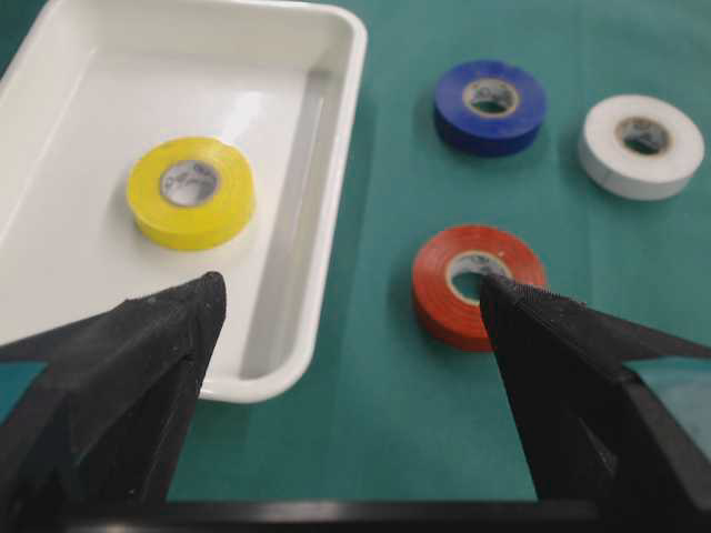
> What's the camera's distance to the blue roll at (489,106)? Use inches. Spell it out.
Nineteen inches.
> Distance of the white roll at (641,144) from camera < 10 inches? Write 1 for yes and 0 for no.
0
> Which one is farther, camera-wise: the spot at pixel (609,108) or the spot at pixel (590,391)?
The spot at pixel (609,108).
